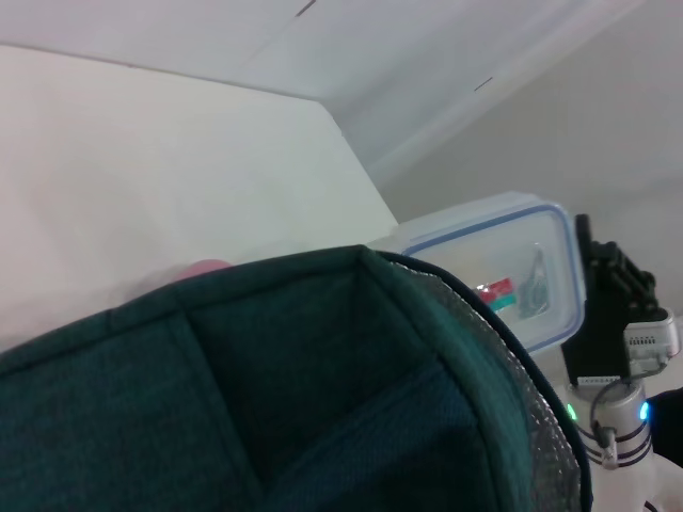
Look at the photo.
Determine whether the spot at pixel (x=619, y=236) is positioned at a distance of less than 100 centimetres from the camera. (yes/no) No
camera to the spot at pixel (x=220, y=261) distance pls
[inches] 18.9 inches
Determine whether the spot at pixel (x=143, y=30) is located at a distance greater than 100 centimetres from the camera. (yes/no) No
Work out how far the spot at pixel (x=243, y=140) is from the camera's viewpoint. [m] 0.622 metres
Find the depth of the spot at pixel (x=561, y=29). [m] 1.129 metres
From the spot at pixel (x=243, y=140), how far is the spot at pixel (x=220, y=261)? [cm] 18.2 centimetres
